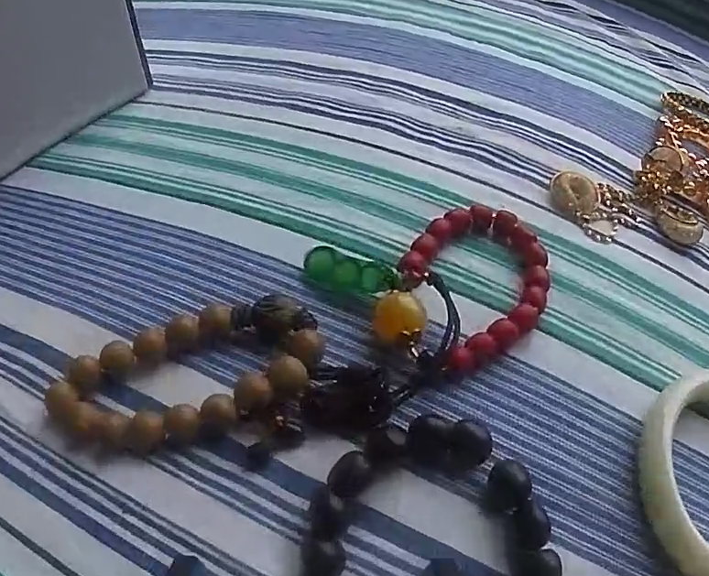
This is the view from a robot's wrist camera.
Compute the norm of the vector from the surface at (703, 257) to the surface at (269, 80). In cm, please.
~22.8 centimetres
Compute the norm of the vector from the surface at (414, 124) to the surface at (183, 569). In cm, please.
~21.9 centimetres
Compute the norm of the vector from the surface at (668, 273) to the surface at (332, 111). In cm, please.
~16.7 centimetres
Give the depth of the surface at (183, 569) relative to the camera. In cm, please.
~9.9 centimetres
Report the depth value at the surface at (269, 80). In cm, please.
~28.7 centimetres
